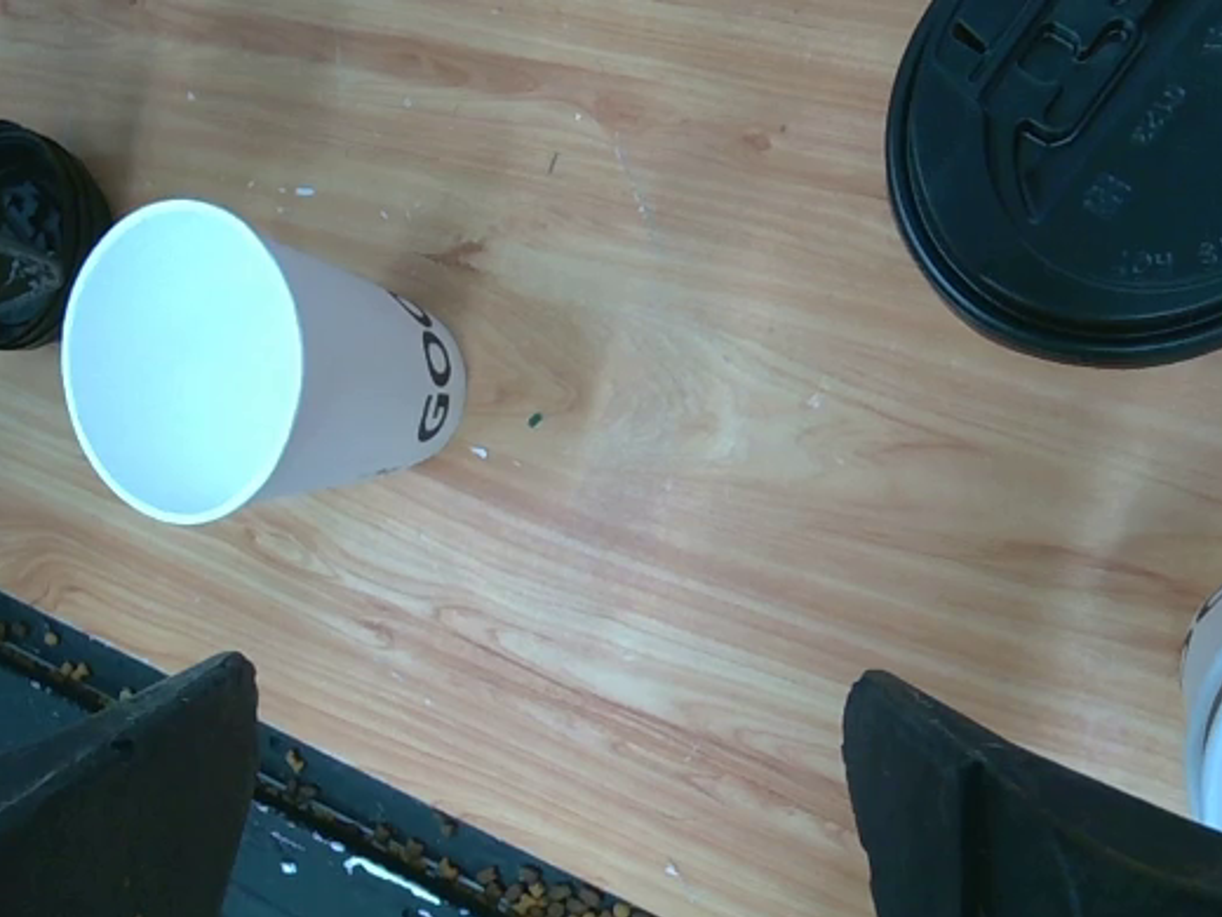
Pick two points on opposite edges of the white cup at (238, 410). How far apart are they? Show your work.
Physical size ≈ 8.2 cm
Edge pixels: (184, 522), (313, 259)
Size in the image = √((313 − 184)² + (522 − 259)²) = 293 px
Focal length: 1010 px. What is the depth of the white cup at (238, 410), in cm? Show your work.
Distance from the camera = focal length × physical size ÷ size in the image = 1010 × 8.2 ÷ 293 = 28.3 cm
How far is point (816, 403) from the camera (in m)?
0.321
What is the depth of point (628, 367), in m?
0.344
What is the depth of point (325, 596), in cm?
40.2
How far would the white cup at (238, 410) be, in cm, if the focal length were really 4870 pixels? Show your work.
Distance from the camera = focal length × physical size ÷ size in the image = 4870 × 8.2 ÷ 293 = 136.3 cm
